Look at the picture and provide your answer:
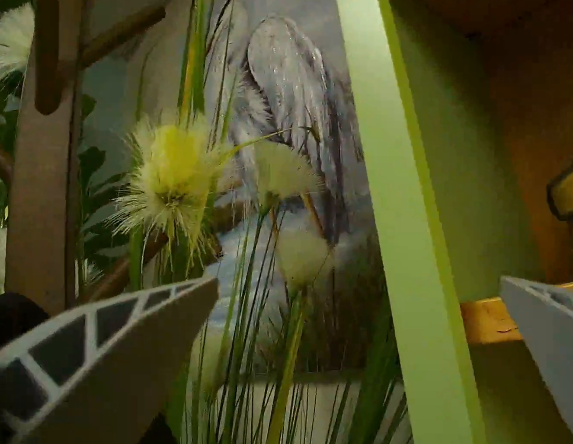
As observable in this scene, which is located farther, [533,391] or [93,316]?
[533,391]

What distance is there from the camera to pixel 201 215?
0.410 metres

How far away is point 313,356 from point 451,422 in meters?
0.523

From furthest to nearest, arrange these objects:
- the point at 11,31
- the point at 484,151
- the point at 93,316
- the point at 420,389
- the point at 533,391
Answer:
the point at 11,31, the point at 484,151, the point at 533,391, the point at 420,389, the point at 93,316

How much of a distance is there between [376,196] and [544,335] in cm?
26.0

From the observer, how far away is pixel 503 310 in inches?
10.84

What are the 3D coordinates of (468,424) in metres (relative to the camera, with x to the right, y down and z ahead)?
(0.117, 0.138, 0.267)

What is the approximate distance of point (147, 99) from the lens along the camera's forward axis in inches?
63.03

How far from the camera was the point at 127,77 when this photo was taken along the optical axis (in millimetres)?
1849

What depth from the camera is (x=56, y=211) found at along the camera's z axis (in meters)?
0.440

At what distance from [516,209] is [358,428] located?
37.9cm

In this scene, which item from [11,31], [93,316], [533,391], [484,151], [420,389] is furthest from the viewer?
[11,31]

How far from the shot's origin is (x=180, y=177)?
0.391 meters

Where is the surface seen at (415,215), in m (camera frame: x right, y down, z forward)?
(0.095, -0.003, 0.310)

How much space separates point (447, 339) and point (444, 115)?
9.45 inches

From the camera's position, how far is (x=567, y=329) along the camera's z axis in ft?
0.250

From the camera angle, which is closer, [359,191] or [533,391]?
[533,391]

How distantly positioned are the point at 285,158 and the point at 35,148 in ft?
1.089

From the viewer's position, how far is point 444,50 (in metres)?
0.468

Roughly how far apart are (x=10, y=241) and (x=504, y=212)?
1.702 feet

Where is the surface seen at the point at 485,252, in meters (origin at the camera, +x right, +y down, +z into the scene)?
(0.190, 0.033, 0.388)

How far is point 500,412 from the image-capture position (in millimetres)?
339

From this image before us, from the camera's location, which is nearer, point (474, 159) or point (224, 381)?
point (474, 159)
